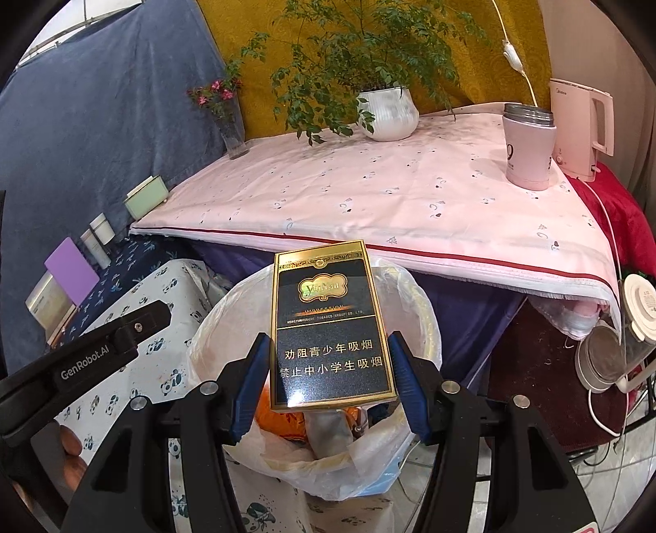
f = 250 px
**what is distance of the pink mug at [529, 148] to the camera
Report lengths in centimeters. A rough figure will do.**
~24cm

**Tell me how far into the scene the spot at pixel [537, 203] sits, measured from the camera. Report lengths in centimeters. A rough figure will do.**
~24cm

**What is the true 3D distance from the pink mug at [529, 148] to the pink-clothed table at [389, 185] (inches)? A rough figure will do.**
~9in

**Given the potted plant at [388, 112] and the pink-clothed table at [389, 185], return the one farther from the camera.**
the potted plant

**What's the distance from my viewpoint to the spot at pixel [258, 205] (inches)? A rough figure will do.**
~16in

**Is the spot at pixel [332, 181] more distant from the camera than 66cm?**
nope

